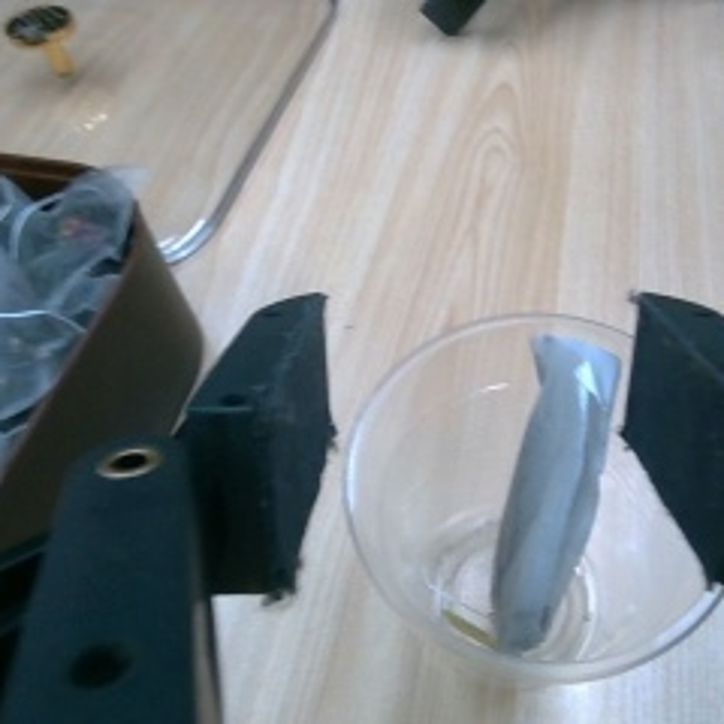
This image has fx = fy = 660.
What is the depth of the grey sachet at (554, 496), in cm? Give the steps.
Real size ~ 1.5 cm
Edges: (512, 489), (595, 504)
Size in the image = sqrt((595 - 512)**2 + (504 - 489)**2) = 84 px
Distance = focal length * real size / size in the image = 660 * 1.5 / 84 = 11.8 cm
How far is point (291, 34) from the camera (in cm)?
36.9
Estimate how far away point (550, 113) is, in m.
0.32
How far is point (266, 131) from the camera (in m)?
0.32
